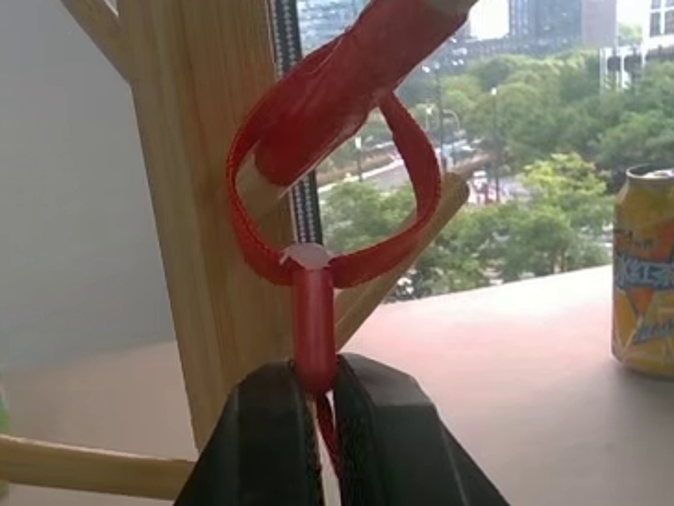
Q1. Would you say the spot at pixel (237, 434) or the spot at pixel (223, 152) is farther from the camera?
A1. The spot at pixel (223, 152).

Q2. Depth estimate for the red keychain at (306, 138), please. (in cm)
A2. 12.2 cm.

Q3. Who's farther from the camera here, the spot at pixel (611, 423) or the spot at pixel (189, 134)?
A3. The spot at pixel (611, 423).

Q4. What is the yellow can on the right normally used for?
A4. It is normally used to hold a drink.

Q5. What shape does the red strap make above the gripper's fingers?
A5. A rounded loop

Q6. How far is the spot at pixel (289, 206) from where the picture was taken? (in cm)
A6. 14.4 cm.

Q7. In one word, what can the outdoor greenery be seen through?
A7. Window

